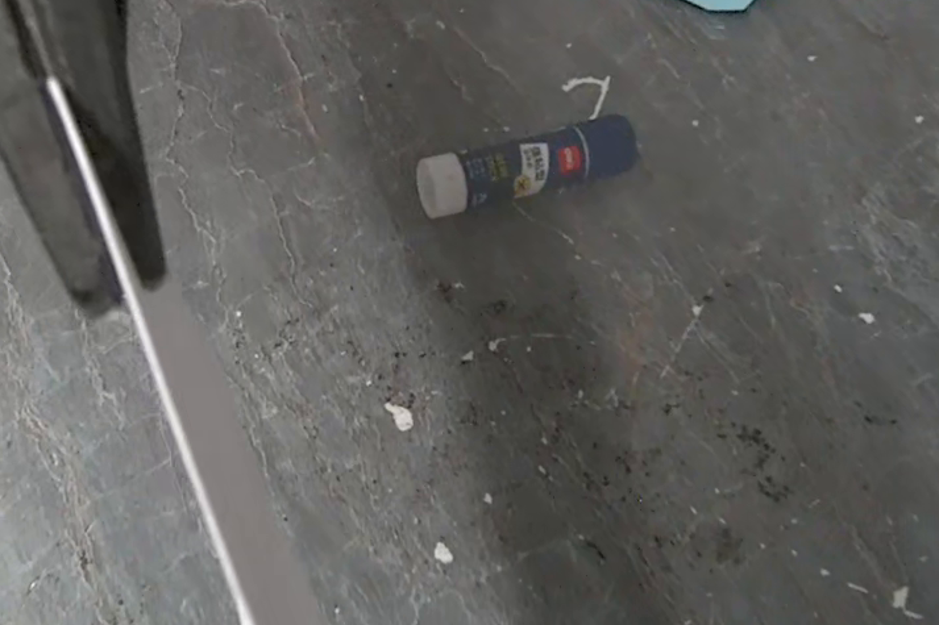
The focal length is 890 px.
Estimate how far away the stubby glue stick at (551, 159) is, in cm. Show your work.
Actual size ≈ 10.4 cm
Opposite edges: (418, 192), (636, 138)
Size in pixels = √((636 − 418)² + (192 − 138)²) = 225 px
Depth = focal length × actual size ÷ size in pixels = 890 × 10.4 ÷ 225 = 41.1 cm
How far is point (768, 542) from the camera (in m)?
0.35
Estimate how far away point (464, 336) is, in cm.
37.7
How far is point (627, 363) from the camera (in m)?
0.38
